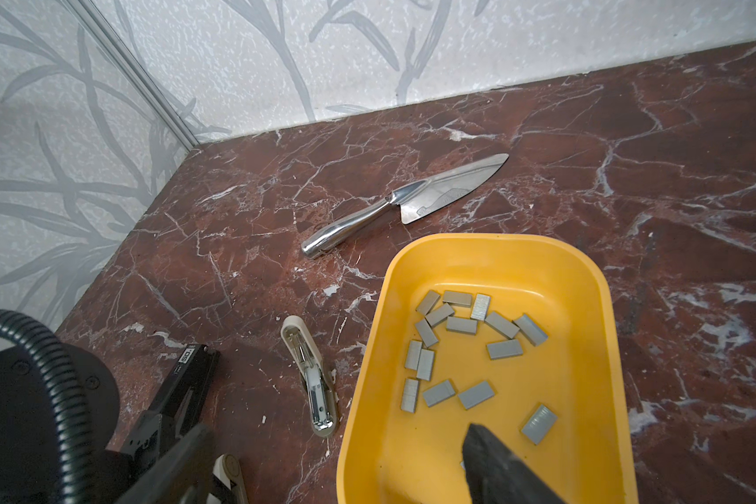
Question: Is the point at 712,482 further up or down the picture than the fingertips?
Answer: down

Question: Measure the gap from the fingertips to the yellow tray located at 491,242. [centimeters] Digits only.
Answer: 24

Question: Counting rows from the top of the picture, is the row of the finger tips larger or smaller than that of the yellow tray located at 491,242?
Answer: larger

